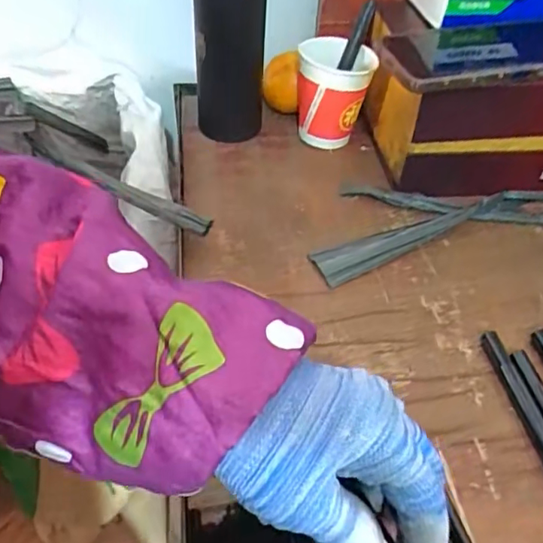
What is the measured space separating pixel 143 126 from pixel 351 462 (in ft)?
1.366

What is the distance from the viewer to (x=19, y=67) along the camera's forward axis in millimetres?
574

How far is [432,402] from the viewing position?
1.192 feet

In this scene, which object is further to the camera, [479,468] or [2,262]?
[479,468]

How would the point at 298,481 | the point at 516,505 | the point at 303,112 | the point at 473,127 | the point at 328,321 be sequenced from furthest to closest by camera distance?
the point at 303,112, the point at 473,127, the point at 328,321, the point at 516,505, the point at 298,481

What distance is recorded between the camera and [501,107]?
1.485ft

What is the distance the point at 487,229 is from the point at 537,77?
0.417ft

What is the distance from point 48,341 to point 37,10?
467mm

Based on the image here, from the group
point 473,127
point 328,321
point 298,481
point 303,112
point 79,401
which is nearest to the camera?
point 298,481

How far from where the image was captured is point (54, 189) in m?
0.253

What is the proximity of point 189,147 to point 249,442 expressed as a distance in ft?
1.300

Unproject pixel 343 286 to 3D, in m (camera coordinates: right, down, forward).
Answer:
(0.055, 0.011, 0.427)

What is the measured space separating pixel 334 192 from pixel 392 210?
0.188 feet

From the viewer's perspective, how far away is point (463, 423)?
13.92 inches

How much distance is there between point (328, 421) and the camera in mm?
208

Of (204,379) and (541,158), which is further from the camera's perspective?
(541,158)

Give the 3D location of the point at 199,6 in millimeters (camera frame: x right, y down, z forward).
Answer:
(-64, -237, 496)

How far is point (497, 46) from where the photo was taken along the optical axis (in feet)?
1.670

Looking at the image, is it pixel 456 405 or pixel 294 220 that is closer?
pixel 456 405

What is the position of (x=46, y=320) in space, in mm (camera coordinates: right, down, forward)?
(-93, 20, 229)

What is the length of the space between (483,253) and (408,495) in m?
0.303

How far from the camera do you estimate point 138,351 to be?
0.218 meters

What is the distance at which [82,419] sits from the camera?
23.2 cm
